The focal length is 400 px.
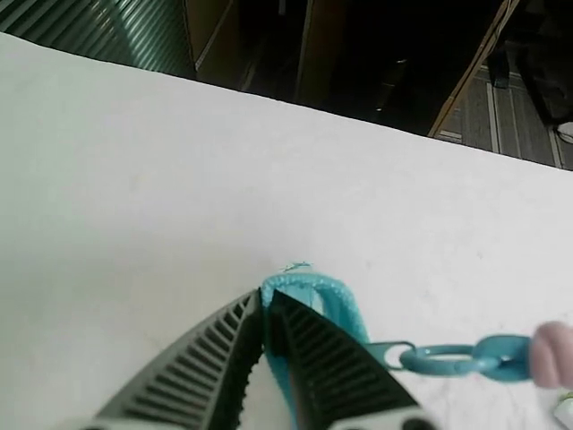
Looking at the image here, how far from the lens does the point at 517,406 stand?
0.312m

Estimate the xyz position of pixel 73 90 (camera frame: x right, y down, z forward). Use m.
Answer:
(-0.216, -0.128, 0.412)

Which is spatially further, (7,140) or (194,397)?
(7,140)

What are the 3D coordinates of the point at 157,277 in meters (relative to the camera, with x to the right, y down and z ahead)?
(-0.106, 0.050, 0.331)

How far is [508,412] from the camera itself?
309 millimetres

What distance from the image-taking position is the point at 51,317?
308 mm

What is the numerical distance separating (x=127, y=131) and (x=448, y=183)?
0.320 m

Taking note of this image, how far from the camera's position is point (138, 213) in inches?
14.01

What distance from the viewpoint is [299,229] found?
14.32 inches

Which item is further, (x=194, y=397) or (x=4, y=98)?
(x=4, y=98)

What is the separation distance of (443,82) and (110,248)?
963mm

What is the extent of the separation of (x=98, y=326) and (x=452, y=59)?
38.80 inches

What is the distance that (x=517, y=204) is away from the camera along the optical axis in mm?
401

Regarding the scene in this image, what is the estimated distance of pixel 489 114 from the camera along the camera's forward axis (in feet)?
5.221

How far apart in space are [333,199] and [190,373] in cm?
30.2

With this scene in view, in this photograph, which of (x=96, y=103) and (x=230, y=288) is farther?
(x=96, y=103)

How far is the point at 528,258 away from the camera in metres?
0.374

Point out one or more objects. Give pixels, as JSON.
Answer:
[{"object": "pink cylindrical bead", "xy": [551, 352]}, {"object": "blue plastic ring clasp", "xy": [448, 361]}]
